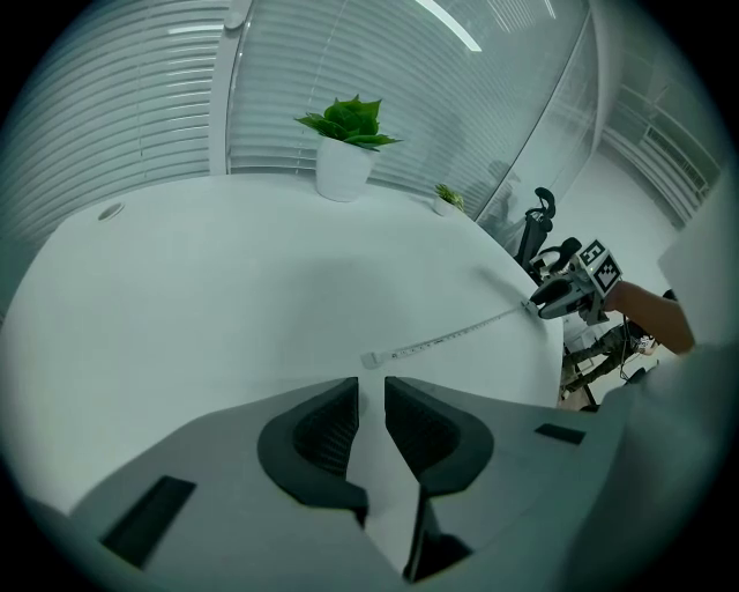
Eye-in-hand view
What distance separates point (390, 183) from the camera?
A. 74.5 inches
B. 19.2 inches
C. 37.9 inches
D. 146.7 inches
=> B
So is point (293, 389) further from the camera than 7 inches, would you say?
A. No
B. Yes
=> A
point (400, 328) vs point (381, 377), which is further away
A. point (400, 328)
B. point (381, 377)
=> A
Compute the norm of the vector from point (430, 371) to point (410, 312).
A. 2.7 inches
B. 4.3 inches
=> A
